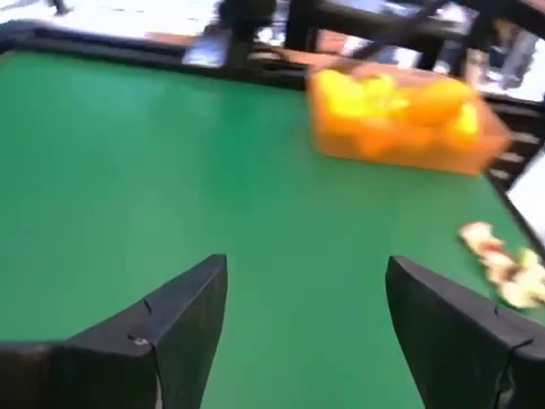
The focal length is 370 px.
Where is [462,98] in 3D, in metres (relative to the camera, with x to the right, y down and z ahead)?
(0.225, -0.126, 0.432)

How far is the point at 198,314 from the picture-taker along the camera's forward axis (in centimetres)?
7.7

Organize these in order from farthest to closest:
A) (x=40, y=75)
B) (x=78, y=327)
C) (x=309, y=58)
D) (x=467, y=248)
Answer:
1. (x=309, y=58)
2. (x=40, y=75)
3. (x=467, y=248)
4. (x=78, y=327)

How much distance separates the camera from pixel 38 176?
1.244ft

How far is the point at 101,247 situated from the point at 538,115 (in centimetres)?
74.5

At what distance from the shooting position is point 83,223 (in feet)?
1.135

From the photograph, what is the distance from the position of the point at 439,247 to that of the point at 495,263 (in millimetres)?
55

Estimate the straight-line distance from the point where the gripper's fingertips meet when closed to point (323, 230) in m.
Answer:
0.285

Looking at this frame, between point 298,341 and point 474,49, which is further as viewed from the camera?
point 474,49

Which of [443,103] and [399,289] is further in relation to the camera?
[443,103]

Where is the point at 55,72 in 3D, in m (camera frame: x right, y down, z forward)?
(-0.318, -0.194, 0.537)

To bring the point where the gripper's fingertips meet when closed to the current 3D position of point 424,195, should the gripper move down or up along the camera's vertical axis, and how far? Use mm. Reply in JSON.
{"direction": "up", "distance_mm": 31}

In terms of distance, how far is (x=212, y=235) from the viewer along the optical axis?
14.16 inches

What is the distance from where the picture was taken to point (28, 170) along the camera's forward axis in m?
0.384

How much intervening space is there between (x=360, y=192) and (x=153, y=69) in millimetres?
386

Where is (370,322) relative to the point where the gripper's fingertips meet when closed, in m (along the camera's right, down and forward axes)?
(0.075, 0.082, 0.209)

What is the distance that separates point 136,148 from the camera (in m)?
0.440

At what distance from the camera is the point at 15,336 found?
0.859 ft

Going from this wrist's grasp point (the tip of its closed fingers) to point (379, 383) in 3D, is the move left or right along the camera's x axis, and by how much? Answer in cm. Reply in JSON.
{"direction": "right", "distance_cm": 7.2}

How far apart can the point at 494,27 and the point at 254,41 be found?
1.201 feet

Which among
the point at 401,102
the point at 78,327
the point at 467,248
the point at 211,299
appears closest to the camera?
the point at 211,299

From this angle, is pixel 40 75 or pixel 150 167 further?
pixel 40 75

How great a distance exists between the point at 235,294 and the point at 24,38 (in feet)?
1.800

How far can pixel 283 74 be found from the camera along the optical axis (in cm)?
61.0

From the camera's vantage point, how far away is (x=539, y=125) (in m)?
0.661

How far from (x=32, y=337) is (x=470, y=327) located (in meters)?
0.297

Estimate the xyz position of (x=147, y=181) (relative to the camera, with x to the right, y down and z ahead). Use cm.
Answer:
(-13.7, -2.5, 40.2)
